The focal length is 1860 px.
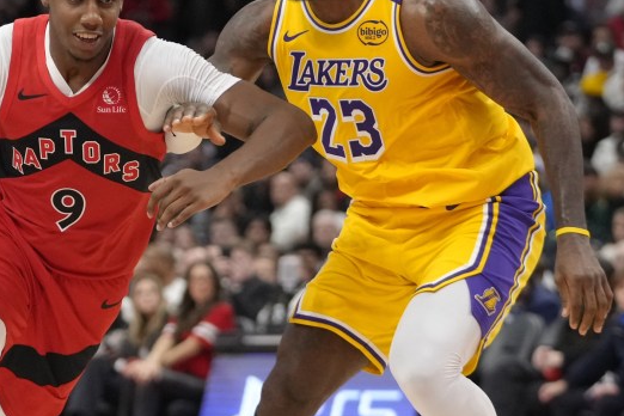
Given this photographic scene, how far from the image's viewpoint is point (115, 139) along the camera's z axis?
5.40m

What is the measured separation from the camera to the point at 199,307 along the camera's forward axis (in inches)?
501

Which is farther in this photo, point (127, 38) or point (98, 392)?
point (98, 392)

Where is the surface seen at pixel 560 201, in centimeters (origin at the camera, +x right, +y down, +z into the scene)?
(68, -2, 514)

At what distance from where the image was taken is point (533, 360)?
1183 centimetres

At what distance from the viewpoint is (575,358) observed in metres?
11.8

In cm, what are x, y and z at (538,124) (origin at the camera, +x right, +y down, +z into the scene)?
(62, -23, 519)

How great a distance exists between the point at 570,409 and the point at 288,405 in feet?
21.4

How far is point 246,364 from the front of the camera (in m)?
12.4

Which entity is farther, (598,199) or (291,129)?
(598,199)

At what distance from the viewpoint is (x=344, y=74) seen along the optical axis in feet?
17.5

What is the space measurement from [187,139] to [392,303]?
0.75m

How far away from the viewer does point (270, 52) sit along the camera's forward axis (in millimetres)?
5547

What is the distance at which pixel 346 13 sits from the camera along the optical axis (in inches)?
210

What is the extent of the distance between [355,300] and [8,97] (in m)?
1.17

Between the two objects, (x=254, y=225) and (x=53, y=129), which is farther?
(x=254, y=225)

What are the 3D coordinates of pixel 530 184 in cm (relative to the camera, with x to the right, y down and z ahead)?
(64, -7, 552)

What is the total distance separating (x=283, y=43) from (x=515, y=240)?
0.89 metres

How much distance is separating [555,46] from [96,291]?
445 inches

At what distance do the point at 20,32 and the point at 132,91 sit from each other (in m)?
0.39

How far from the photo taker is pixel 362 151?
538 cm
